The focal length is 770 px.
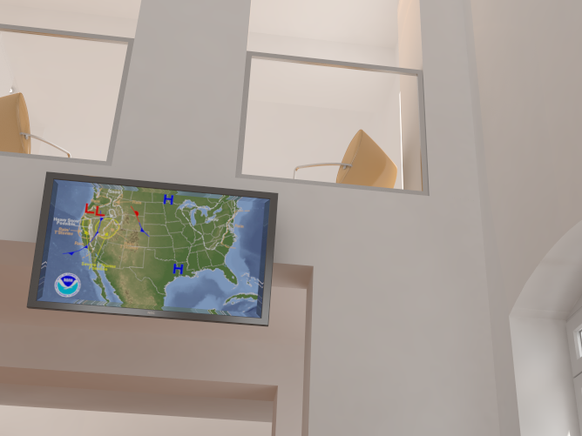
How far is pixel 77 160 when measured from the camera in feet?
16.6

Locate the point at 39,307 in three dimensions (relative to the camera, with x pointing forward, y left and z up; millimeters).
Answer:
(4436, 1437, -515)

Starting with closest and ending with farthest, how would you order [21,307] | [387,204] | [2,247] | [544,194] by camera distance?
1. [544,194]
2. [2,247]
3. [387,204]
4. [21,307]

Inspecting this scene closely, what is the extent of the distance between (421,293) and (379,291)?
0.27 m

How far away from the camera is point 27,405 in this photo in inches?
364

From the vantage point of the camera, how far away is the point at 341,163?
208 inches

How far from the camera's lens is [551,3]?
4.28 m

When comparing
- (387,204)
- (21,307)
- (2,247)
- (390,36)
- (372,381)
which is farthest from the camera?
(390,36)

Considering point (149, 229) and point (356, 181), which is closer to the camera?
point (149, 229)

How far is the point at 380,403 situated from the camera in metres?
4.43

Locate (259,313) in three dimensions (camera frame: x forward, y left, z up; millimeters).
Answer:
(4551, 187, -567)

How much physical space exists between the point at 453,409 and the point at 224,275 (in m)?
1.56

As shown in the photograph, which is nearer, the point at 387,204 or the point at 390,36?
the point at 387,204

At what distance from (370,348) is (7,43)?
3.28m

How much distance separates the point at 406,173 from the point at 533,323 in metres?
1.39

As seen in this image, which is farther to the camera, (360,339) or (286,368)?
(286,368)

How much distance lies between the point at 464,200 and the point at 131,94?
2377mm

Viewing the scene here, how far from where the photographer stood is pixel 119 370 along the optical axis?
22.5ft

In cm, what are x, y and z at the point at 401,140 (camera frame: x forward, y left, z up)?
(542, -77, 54)

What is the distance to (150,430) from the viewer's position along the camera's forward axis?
10.5 meters

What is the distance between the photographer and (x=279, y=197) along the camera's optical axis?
16.6 ft

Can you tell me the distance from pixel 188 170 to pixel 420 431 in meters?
2.20

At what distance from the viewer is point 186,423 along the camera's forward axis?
10602 mm
